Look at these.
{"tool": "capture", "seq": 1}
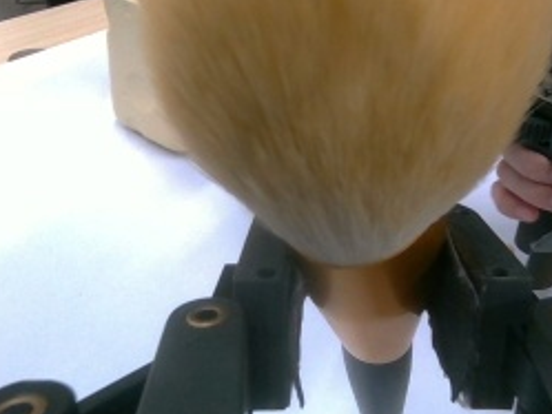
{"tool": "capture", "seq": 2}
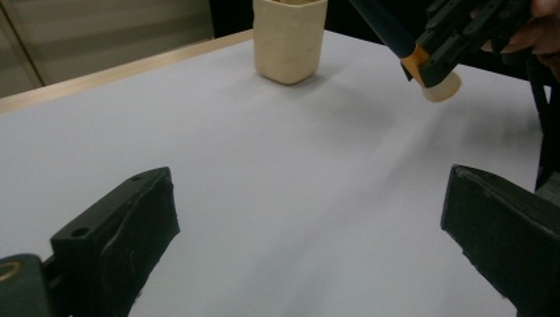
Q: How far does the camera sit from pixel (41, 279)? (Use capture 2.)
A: Somewhere near 2.0 inches.
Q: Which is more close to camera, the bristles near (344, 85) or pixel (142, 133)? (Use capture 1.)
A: The bristles near (344, 85), by the look of it.
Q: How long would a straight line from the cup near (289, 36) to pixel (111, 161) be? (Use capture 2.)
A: Somewhere around 10.2 inches.
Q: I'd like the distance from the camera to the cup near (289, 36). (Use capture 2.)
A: 14.7 inches, roughly.
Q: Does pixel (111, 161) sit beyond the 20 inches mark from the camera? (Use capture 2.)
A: No
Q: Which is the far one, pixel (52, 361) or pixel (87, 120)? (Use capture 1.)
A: It's pixel (87, 120).
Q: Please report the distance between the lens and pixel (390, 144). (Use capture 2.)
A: It's 12.7 inches away.
